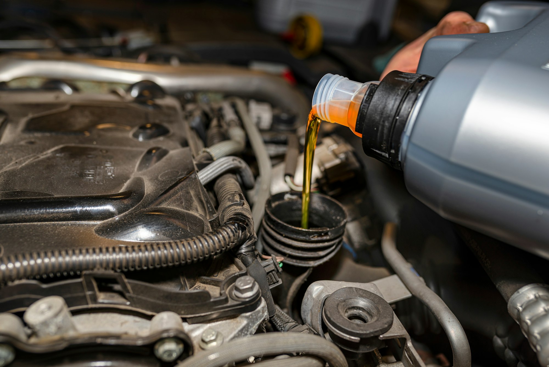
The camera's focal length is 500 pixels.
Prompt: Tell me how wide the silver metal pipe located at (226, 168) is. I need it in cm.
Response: 1.2 cm

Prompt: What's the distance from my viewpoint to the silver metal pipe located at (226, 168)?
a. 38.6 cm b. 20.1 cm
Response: a

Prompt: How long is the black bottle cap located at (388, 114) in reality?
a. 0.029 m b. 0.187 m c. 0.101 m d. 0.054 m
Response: d

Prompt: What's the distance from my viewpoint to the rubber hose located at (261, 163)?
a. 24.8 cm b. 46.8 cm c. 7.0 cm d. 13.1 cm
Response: b

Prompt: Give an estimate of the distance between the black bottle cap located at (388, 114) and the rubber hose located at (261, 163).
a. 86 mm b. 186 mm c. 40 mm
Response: b

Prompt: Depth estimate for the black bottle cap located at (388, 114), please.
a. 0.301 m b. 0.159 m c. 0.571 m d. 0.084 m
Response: a

